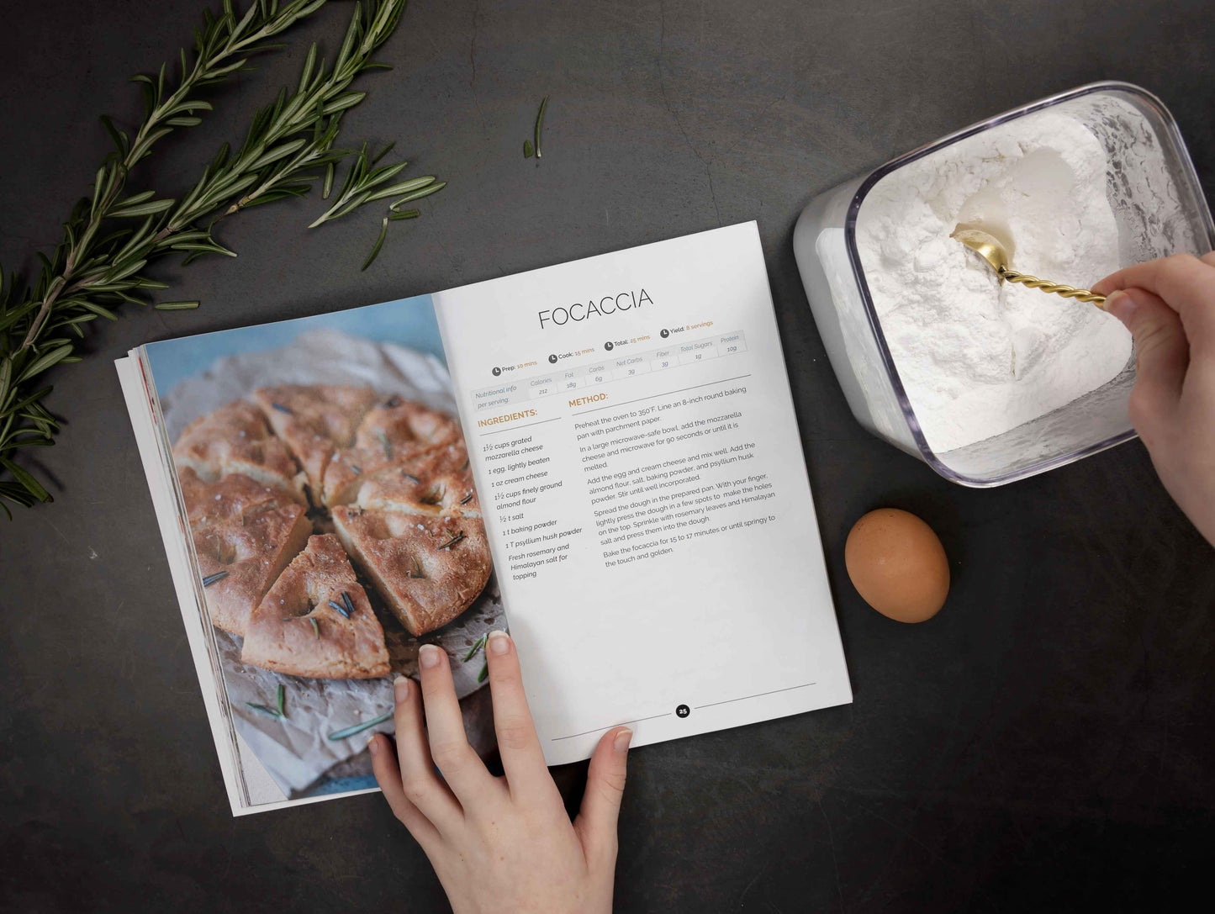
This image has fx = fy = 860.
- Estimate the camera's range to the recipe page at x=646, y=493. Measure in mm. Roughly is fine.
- 410 mm
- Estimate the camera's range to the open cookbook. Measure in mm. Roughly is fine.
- 410 mm
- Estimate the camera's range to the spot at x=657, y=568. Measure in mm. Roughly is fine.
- 412 mm
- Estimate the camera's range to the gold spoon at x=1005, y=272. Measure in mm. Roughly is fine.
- 342 mm
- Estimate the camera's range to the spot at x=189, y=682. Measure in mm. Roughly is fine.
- 424 mm
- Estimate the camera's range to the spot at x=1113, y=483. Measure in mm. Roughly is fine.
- 411 mm
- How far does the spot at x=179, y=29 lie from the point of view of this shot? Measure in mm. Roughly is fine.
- 402 mm
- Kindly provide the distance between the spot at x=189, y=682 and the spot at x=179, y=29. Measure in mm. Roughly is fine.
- 313 mm
